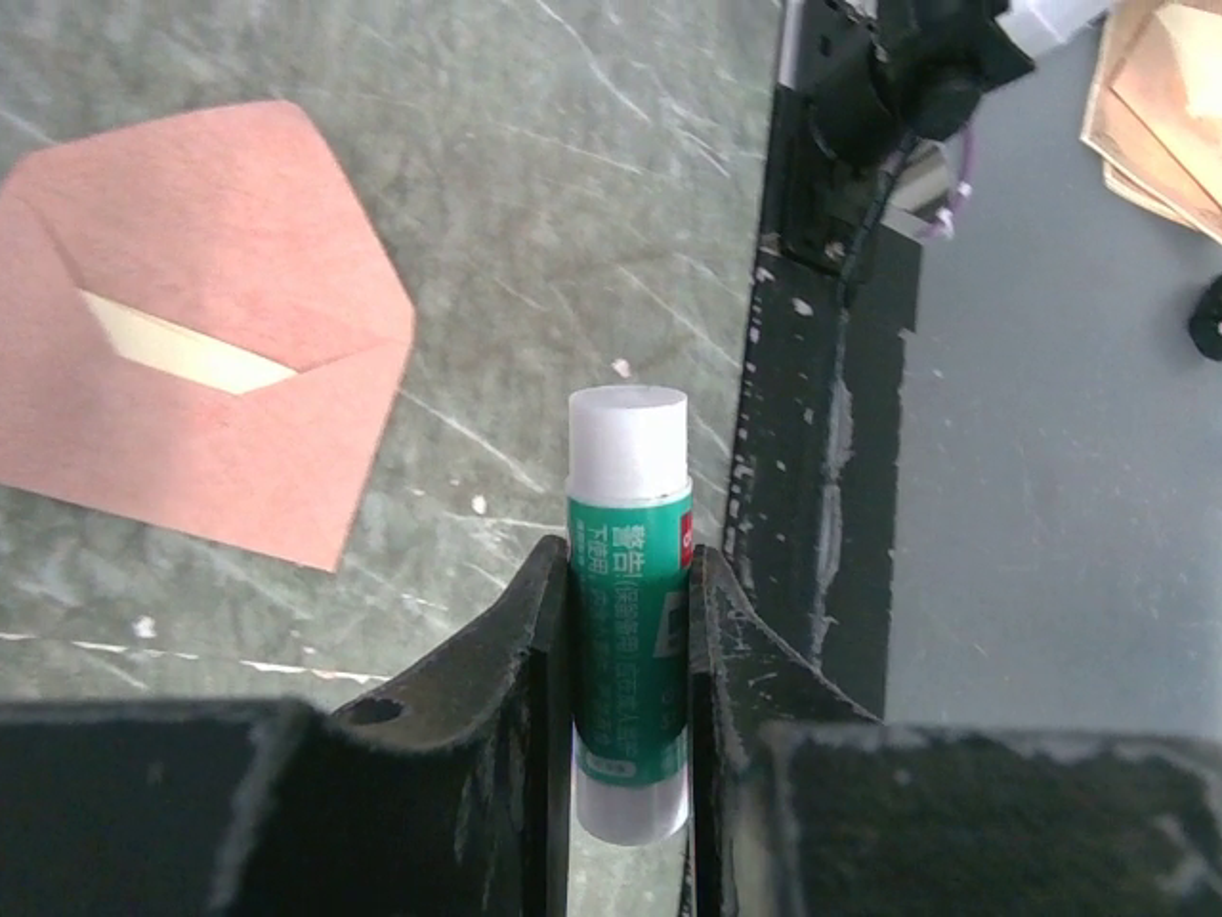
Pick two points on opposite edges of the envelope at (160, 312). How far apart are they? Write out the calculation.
True span ≈ 17.5 cm
Endpoints: (108, 511), (214, 110)
Span in pixels = √((214 - 108)² + (511 - 110)²) = 415 px
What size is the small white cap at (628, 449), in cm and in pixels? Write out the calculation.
True span ≈ 1.7 cm
Endpoints: (628, 386), (628, 505)
Span in pixels = 505 - 386 = 119 px
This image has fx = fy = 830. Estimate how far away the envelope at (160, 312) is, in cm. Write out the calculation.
Distance = focal length · true span / span in pixels = 830 · 17.5 / 415 = 35.0 cm
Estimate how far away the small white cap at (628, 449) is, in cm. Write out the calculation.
Distance = focal length · true span / span in pixels = 830 · 1.7 / 119 = 11.9 cm
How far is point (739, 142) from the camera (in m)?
0.506
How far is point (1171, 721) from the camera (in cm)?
61.1
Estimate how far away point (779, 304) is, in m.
0.498
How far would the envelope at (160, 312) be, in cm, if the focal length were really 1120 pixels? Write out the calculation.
Distance = focal length · true span / span in pixels = 1120 · 17.5 / 415 = 47.2 cm
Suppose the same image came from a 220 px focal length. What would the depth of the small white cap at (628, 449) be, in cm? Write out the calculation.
Distance = focal length · true span / span in pixels = 220 · 1.7 / 119 = 3.1 cm
